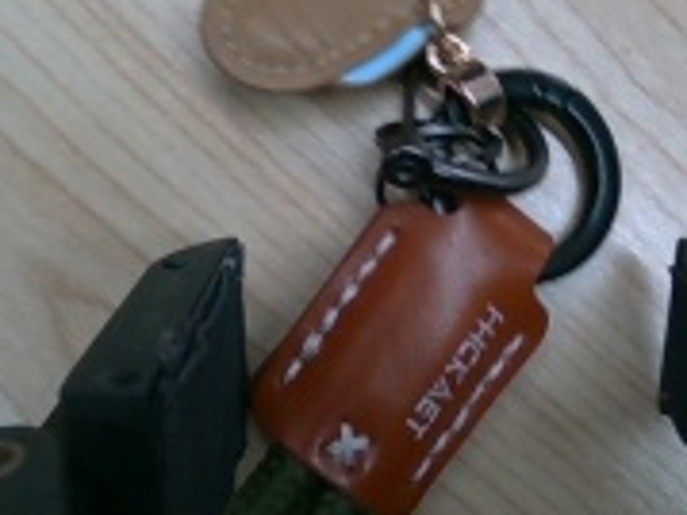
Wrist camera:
Question: What distance is the spot at pixel 458,290 from the camera at?
Answer: 10.2 cm

Question: What distance is the spot at pixel 308,413 from the camera at?
Answer: 10.1 cm

Question: What distance is the spot at pixel 213,28 from the camera at?
Answer: 10.3 cm

Question: What distance is the spot at pixel 481,340 from the camera at?
Answer: 10.2 cm

Question: What distance is the spot at pixel 615,190 from the camera at?
Answer: 10.9 cm

Question: What distance is the spot at pixel 243,313 from the camera at?
Answer: 10.2 cm

